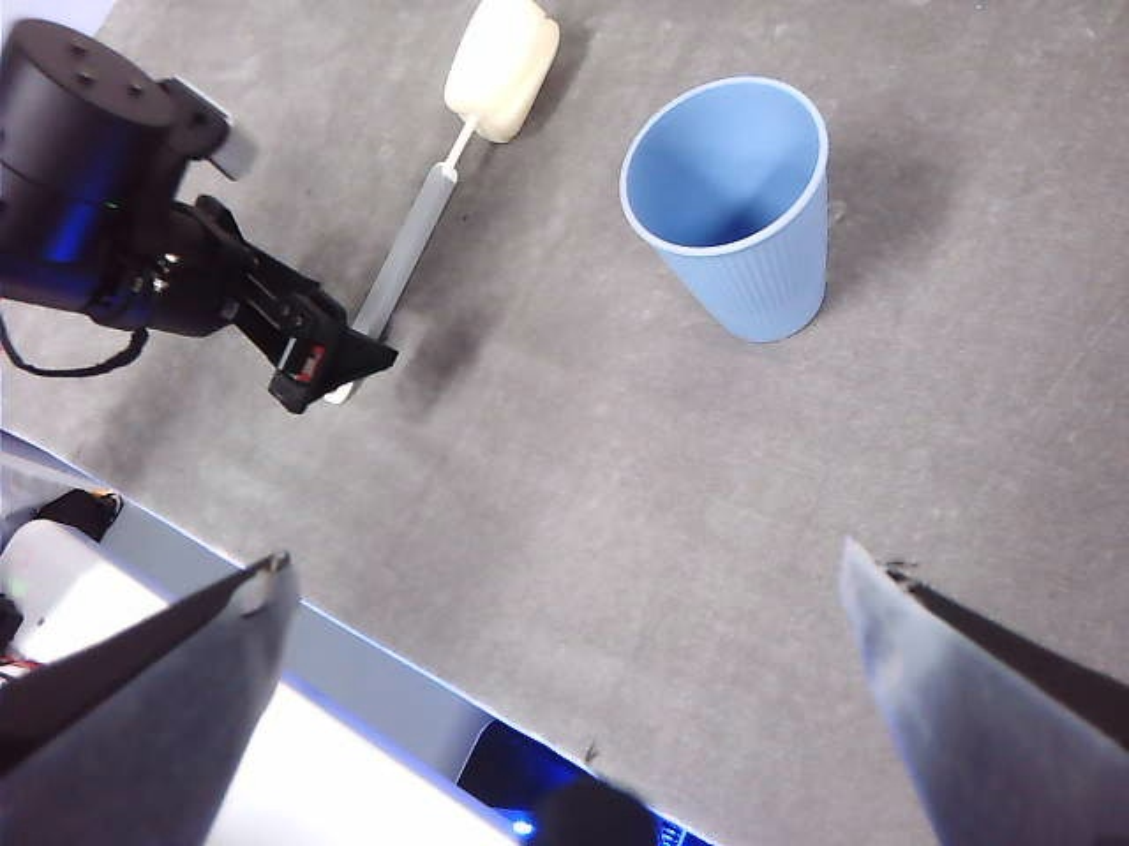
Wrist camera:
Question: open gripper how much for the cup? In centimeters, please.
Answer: ~7.8 centimetres

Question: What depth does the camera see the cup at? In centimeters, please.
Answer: ~36.3 centimetres

